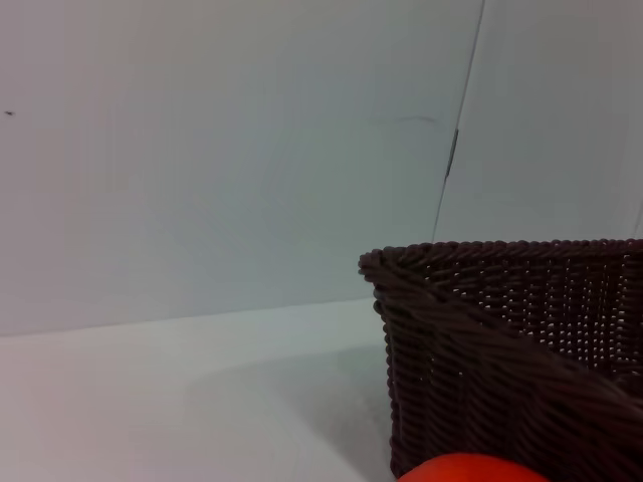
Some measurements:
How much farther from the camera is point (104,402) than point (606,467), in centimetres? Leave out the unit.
18.5
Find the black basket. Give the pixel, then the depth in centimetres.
(502,351), 30.9 centimeters
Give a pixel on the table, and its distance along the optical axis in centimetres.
(152,403), 46.9 centimeters
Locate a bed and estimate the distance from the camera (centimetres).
bed not visible
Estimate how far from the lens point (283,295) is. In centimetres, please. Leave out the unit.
61.5
